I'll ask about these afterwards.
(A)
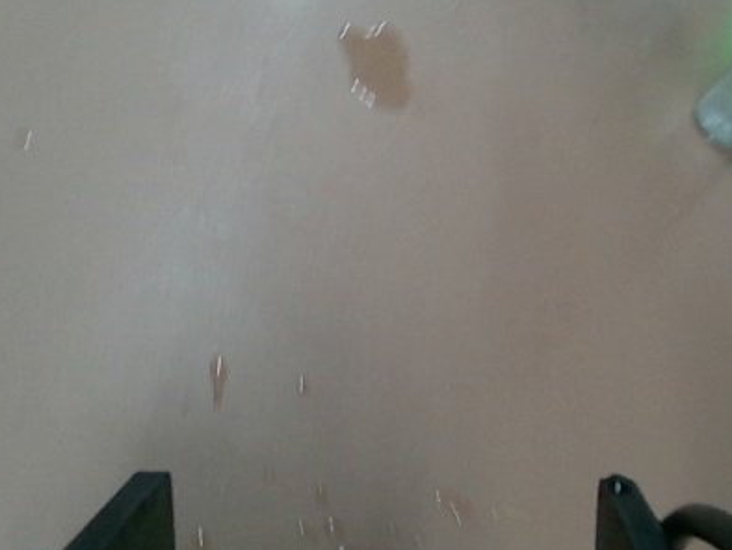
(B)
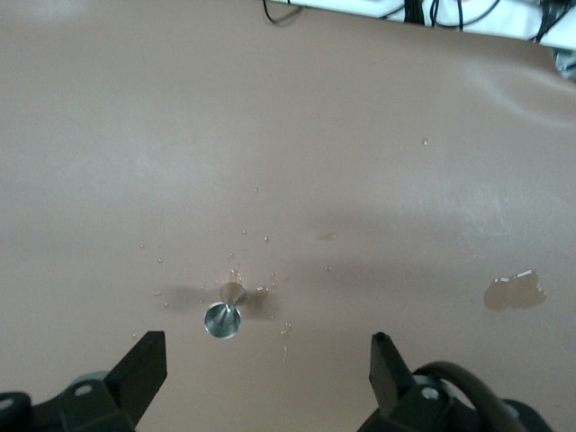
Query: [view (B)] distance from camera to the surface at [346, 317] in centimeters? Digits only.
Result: 58.1
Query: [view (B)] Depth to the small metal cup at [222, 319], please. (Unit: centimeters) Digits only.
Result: 45.5
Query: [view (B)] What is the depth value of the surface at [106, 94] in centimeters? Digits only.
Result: 53.0
